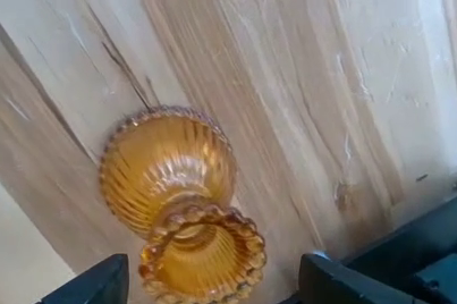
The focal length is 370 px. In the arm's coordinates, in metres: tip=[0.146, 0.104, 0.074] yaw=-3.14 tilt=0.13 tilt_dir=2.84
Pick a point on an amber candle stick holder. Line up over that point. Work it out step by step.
Amber candle stick holder: at (168, 174)
Where the gripper would land: (212, 242)
Gap right in the picture ≈ -0.012 m
Gap up in the picture ≈ 0.012 m
Picture right, in the arm's axes = (cos(yaw), sin(yaw)) = (cos(-3.14), sin(-3.14)) = (-1.000, -0.002)
Picture up, in the arm's axes = (-sin(yaw), cos(yaw)) = (0.002, -1.000)
Move = gap right * picture right + gap up * picture up = -0.012 * (-1.000, -0.002) + 0.012 * (0.002, -1.000) = (0.012, -0.012) m
Goal = tip + move = (0.146, 0.104) + (0.012, -0.012) = (0.158, 0.092) m
Length of the move = sqrt(0.012^2 + (-0.012)^2) = 0.017 m
Lined up before moving (within 0.02 m)? 0.017 < 0.02, so yes
